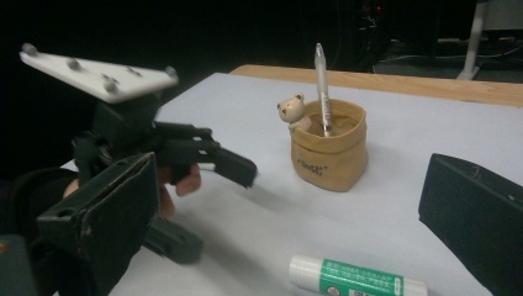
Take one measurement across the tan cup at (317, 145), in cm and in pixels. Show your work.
True size ≈ 7.5 cm
Edge pixels: (291, 145), (365, 145)
Size in pixels = 365 − 291 = 74 px
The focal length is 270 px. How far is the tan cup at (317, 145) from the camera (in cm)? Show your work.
Depth = focal length × true size ÷ size in pixels = 270 × 7.5 ÷ 74 = 27.4 cm
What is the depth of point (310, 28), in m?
1.573
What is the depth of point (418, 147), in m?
0.314
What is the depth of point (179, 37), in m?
1.020
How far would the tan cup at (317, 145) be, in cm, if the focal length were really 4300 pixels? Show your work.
Depth = focal length × true size ÷ size in pixels = 4300 × 7.5 ÷ 74 = 435.8 cm
